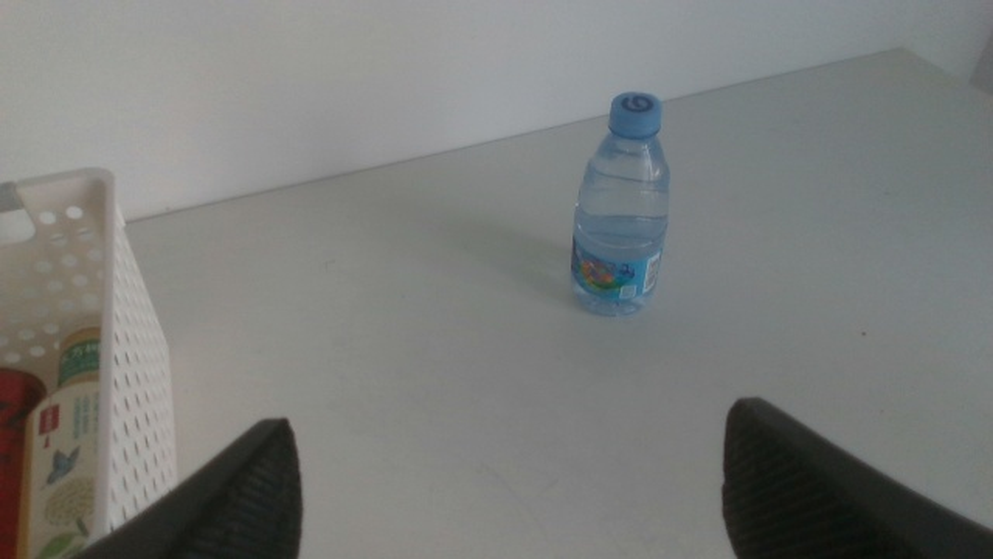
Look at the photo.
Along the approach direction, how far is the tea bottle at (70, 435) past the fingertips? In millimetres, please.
226 mm.

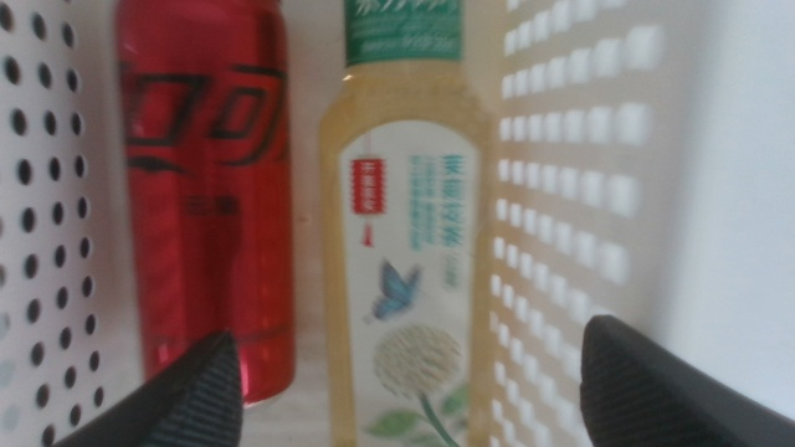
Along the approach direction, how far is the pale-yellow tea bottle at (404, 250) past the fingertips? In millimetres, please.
76 mm.

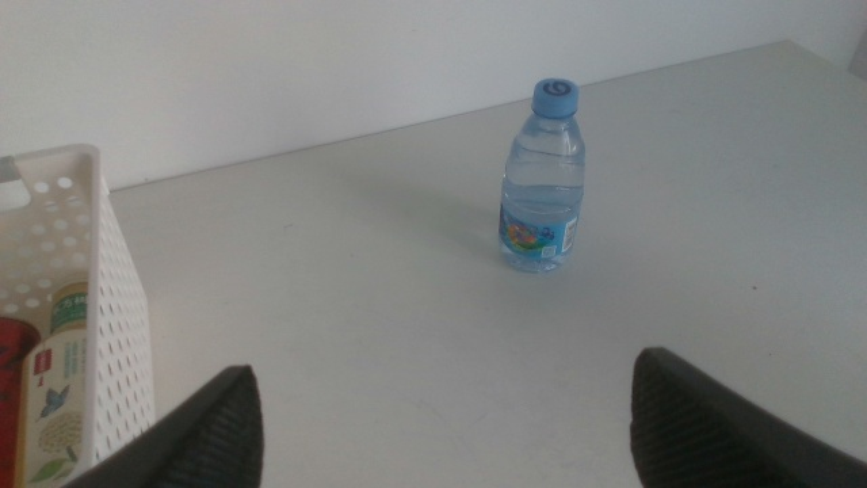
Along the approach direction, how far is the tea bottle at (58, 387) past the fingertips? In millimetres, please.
219 mm.

